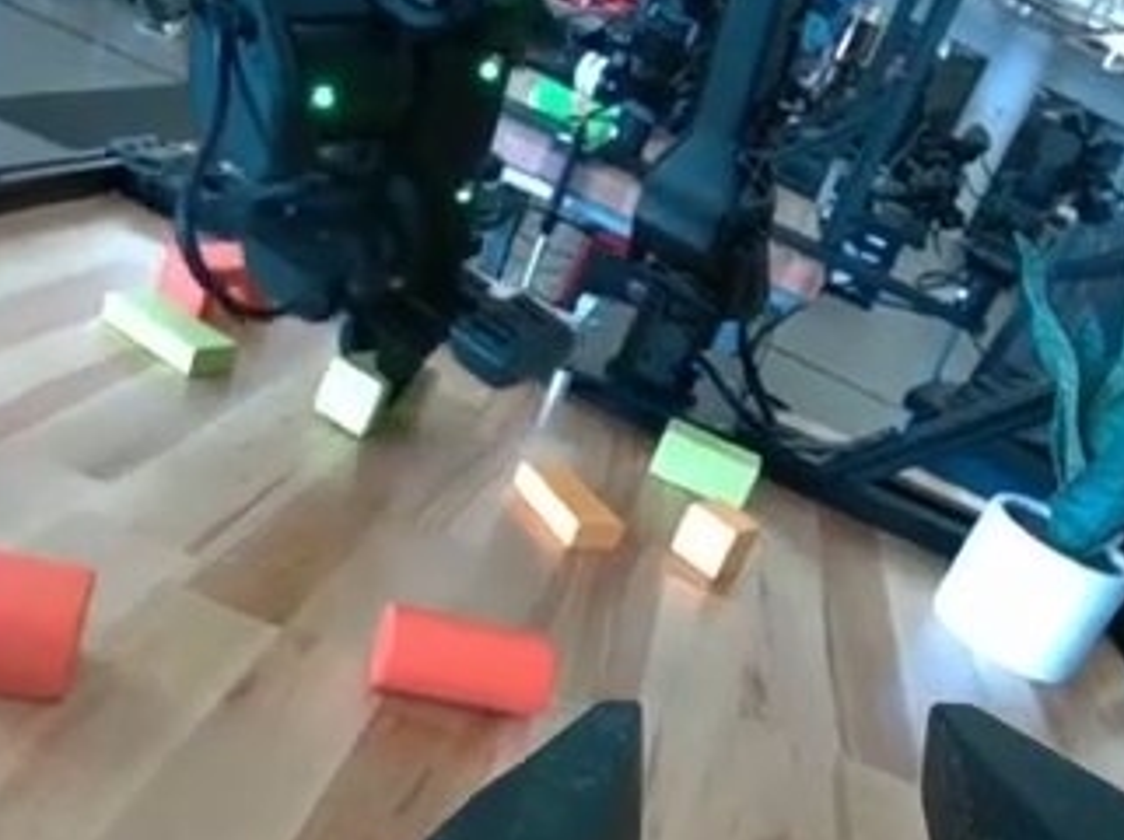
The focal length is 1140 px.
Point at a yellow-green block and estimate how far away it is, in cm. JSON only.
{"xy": [183, 341], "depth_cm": 54.7}
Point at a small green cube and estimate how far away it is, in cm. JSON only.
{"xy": [705, 463], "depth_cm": 69.3}
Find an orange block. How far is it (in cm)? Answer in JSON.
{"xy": [19, 621], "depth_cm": 31.6}
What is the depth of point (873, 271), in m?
2.056
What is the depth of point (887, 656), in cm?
60.9
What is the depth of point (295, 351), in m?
0.629
